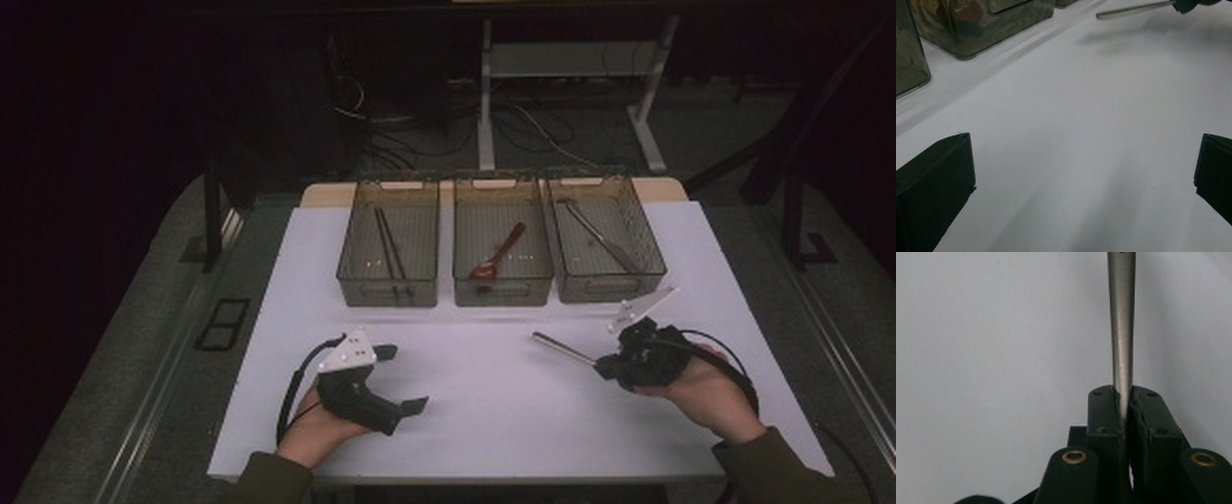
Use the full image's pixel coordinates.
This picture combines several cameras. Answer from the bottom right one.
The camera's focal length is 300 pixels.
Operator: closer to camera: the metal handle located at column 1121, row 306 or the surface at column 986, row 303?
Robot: The metal handle located at column 1121, row 306 is the nearer one.
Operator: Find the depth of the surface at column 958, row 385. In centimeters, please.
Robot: That's 16.1 centimeters.
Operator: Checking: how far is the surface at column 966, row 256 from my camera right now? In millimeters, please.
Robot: Around 182 millimeters.
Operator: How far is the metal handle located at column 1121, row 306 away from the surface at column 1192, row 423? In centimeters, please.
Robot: It comes to 7.9 centimeters.
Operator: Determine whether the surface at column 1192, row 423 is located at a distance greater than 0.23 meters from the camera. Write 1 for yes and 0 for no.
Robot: 0
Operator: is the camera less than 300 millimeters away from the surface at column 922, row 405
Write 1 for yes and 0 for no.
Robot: 1
